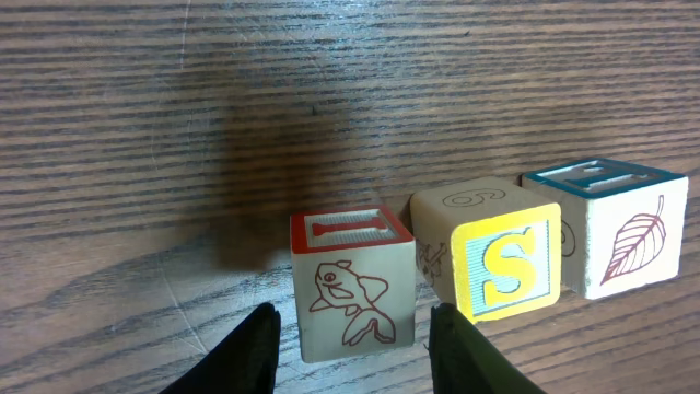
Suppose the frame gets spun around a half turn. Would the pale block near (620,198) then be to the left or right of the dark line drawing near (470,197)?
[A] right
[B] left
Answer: B
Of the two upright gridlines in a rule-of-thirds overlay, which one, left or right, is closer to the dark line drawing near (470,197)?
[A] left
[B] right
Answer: B
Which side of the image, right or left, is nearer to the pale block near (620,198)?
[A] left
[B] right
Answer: B
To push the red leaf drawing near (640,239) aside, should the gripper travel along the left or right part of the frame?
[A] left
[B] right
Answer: B
